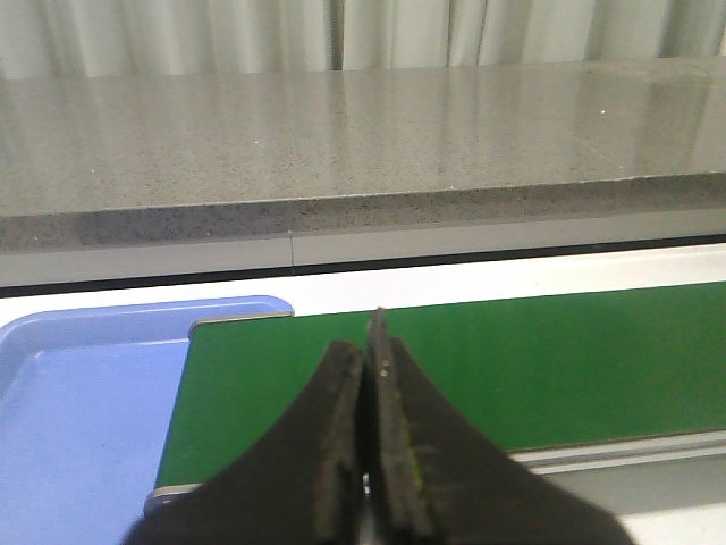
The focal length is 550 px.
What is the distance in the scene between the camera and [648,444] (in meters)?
0.333

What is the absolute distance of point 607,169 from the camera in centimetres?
62.9

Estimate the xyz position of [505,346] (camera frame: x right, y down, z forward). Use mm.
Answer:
(102, 72, 402)

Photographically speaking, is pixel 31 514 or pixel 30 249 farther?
pixel 30 249

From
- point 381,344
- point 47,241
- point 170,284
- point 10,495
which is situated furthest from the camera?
point 170,284

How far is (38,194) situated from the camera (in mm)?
594

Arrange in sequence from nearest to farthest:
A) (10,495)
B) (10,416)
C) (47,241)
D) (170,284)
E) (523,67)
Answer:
(10,495) < (10,416) < (47,241) < (170,284) < (523,67)

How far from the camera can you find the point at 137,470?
0.397 m

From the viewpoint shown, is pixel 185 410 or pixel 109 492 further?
pixel 109 492

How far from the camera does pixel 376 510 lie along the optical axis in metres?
0.083

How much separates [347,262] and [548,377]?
1.002 feet

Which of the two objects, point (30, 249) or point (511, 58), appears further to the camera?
point (511, 58)

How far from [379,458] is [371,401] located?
0.073 ft

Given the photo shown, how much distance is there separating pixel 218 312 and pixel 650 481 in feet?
1.222

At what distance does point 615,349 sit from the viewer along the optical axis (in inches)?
15.70

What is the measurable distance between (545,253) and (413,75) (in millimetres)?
567

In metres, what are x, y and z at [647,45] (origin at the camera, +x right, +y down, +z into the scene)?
(0.602, -0.427, 1.192)

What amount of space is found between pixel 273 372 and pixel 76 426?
0.574 ft

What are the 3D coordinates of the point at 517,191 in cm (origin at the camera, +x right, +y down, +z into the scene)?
(16.6, -6.0, 60.1)

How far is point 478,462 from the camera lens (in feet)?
0.230

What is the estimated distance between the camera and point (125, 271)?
0.605 m

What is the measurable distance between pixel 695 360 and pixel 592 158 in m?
0.334

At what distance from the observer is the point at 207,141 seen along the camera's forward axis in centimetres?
74.4
